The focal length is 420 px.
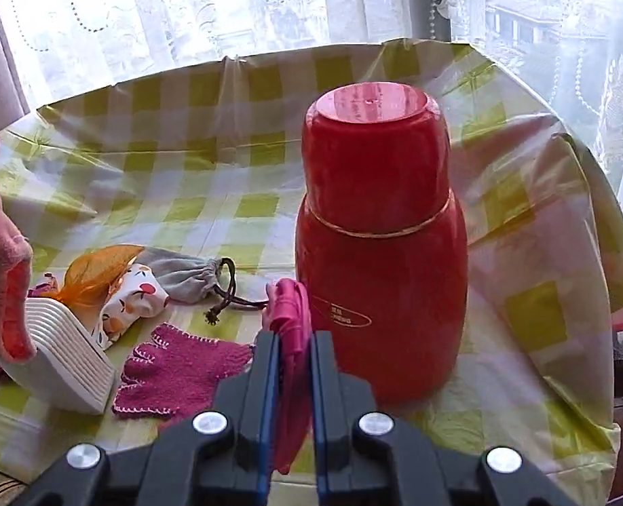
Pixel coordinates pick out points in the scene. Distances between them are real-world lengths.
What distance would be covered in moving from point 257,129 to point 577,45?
56.3 cm

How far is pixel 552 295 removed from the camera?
1.018 ft

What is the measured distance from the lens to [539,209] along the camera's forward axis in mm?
326

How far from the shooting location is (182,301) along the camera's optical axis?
451 mm

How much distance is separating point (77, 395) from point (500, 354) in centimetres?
37.4

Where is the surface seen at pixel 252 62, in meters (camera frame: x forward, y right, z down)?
(0.614, -0.093, -0.303)

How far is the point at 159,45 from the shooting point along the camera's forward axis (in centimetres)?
64.6

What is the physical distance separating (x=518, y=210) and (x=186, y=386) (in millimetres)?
342

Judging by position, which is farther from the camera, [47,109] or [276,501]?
[47,109]

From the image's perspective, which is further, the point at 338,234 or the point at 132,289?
the point at 132,289

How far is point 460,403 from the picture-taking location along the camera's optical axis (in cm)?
31.5

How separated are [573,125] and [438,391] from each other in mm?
581

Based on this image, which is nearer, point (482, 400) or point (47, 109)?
point (482, 400)

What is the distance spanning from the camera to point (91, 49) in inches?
25.29

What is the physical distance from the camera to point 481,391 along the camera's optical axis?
31.9 centimetres

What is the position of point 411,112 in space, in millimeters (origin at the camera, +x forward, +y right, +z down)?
(210, 54, -74)

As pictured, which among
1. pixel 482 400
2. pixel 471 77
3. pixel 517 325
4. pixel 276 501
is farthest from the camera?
pixel 471 77

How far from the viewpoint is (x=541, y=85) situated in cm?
60.6

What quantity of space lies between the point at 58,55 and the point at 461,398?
2.870 feet

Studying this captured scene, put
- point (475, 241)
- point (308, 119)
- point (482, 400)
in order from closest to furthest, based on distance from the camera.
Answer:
point (308, 119), point (482, 400), point (475, 241)

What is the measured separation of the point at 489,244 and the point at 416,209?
18.9 cm

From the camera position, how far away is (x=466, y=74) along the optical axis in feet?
1.637

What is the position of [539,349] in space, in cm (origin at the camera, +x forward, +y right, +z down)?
(31.3, 19.4, 8.4)
